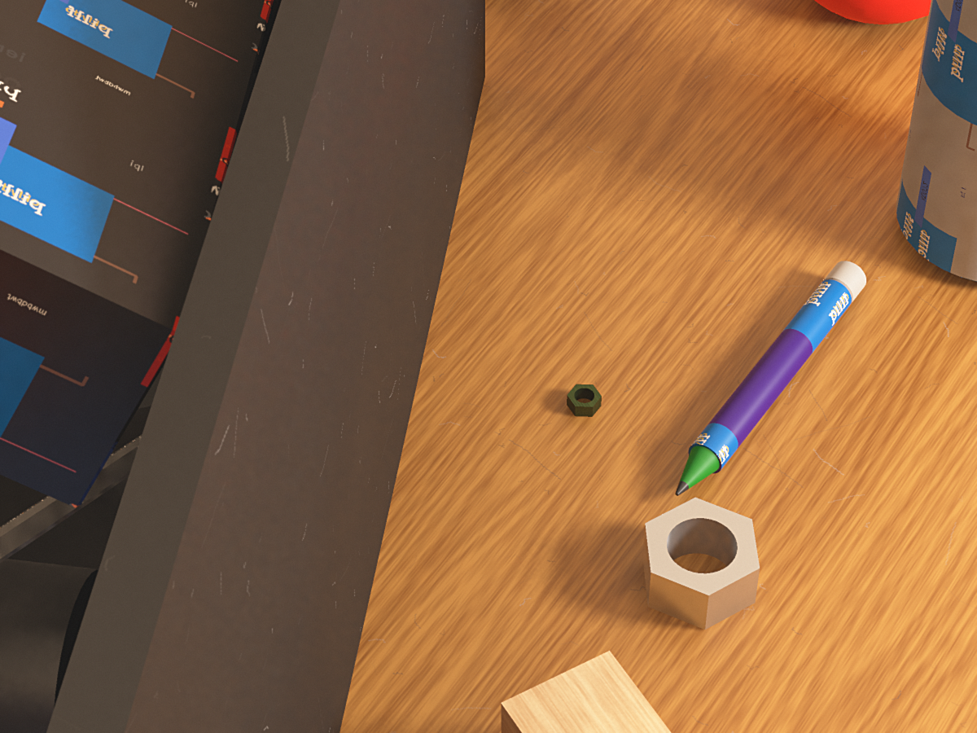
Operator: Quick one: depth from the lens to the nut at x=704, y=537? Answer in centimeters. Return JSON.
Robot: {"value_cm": 72.1}
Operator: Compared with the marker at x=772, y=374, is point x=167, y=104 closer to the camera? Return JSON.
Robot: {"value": true}
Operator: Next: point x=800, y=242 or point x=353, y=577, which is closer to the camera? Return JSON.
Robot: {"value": "point x=353, y=577"}
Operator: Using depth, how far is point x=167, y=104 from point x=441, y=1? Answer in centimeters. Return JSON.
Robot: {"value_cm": 19.0}
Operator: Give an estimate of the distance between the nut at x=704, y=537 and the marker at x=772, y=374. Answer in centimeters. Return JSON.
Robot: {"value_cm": 6.8}
